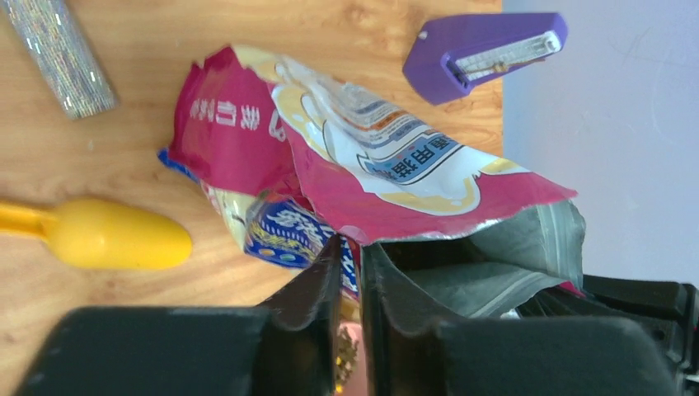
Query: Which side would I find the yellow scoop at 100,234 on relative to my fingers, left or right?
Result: left
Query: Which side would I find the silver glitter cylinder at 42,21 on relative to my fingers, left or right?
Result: left
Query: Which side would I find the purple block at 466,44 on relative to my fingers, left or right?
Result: right
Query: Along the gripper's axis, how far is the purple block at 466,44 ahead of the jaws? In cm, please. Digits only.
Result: 38.0
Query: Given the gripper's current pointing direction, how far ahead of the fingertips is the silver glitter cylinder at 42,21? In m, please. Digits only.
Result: 0.186
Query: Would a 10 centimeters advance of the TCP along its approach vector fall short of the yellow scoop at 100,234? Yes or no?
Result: No
